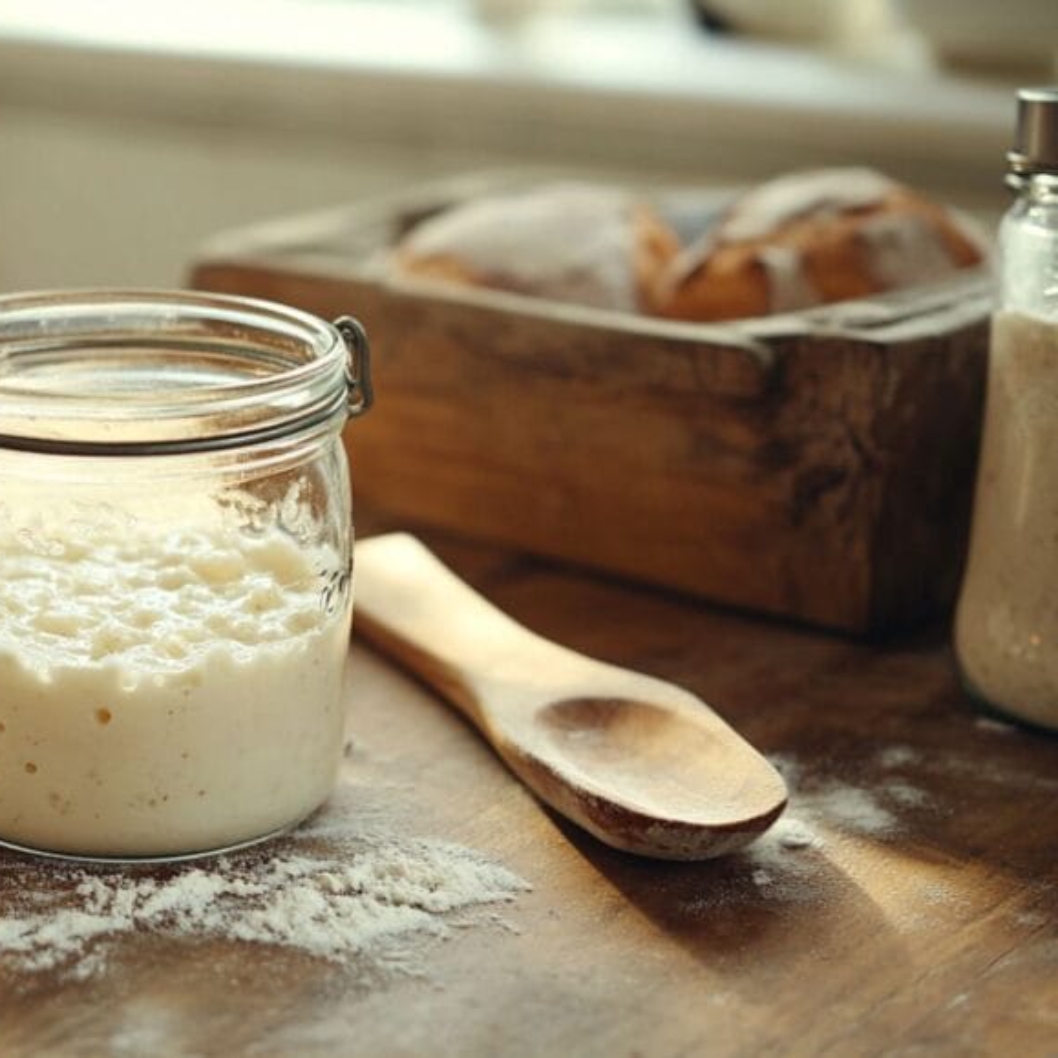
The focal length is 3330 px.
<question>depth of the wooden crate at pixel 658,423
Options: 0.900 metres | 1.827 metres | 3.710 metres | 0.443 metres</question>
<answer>0.900 metres</answer>
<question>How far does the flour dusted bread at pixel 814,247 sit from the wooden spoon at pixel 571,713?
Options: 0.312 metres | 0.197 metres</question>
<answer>0.197 metres</answer>
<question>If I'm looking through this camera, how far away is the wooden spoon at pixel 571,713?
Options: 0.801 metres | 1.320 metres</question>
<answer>0.801 metres</answer>
